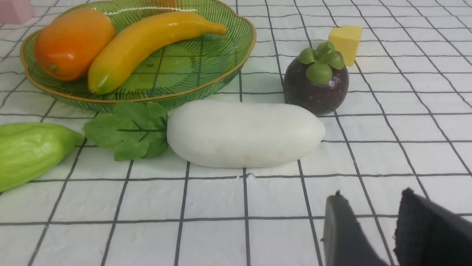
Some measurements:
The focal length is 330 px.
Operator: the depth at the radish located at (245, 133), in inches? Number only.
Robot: 10.3
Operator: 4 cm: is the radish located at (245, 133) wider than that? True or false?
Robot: True
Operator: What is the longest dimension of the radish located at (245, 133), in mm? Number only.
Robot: 200
